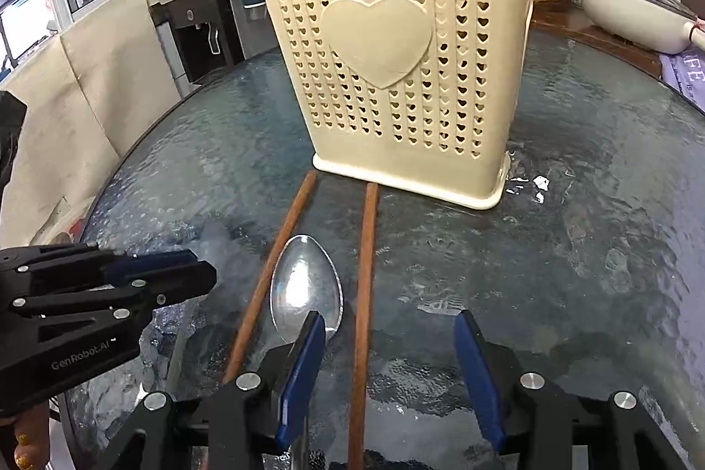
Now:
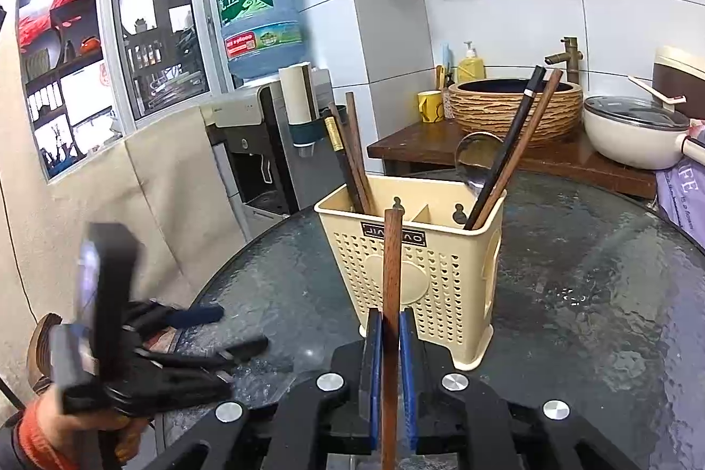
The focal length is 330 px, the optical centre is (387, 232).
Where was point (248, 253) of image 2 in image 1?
[181, 107]
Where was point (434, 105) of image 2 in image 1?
out of view
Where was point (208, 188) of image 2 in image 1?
[152, 72]
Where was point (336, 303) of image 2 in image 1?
[282, 135]
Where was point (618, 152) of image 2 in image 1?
[619, 24]
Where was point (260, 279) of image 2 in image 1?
[189, 128]
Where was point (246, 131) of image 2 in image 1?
[192, 0]
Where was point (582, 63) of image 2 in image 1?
out of view
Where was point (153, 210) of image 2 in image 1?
[92, 104]
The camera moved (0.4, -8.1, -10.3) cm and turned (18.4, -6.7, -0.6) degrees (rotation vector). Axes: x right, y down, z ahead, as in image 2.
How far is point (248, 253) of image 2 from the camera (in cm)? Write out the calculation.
In image 1: (181, 107)
Lens distortion: too large to triangulate
Depth by eye ≈ 53.2 cm
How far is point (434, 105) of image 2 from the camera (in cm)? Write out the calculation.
In image 1: out of view, so can't triangulate
Depth by eye ≈ 108.1 cm
